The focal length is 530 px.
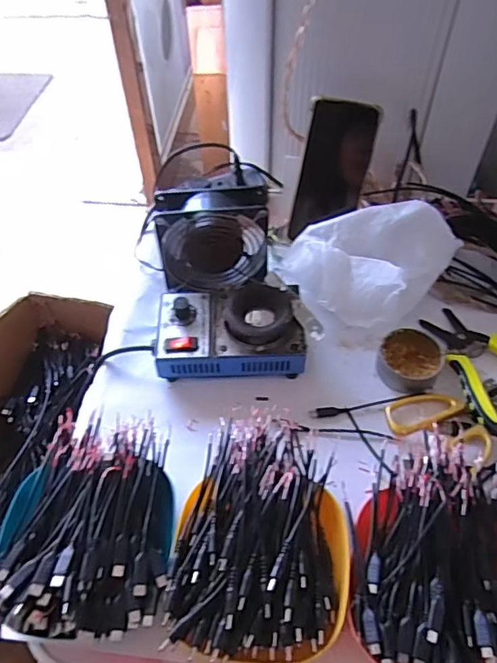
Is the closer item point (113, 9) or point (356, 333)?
point (356, 333)

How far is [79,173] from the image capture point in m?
1.630

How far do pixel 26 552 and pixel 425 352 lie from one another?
1.329 ft

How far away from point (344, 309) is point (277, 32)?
340 mm

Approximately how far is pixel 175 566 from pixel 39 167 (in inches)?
61.40

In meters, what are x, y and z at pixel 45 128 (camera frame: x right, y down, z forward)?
(-0.682, -0.682, 1.772)

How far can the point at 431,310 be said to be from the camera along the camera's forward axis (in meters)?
0.596

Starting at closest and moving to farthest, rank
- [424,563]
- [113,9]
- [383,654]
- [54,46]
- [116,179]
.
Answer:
[383,654], [424,563], [113,9], [116,179], [54,46]

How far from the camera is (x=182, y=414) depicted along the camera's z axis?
520 millimetres

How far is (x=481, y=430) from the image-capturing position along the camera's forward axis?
48.3 cm

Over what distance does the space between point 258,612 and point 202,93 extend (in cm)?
120.1

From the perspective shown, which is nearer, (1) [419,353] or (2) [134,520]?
(2) [134,520]

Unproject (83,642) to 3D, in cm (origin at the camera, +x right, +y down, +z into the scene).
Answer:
(-12.5, 23.6, 40.0)

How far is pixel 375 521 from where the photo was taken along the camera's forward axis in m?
0.424

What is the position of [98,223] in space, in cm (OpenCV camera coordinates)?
(-42.8, -30.7, 150.1)

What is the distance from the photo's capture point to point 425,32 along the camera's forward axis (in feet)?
1.852

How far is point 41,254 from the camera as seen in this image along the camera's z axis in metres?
1.467

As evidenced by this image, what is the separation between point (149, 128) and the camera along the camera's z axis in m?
1.302

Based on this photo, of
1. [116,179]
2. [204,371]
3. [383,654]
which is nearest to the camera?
[383,654]

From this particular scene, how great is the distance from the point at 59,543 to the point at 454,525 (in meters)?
0.300

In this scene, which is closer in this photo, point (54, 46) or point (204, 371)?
point (204, 371)

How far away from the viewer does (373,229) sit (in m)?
0.570

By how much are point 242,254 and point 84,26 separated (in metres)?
2.110
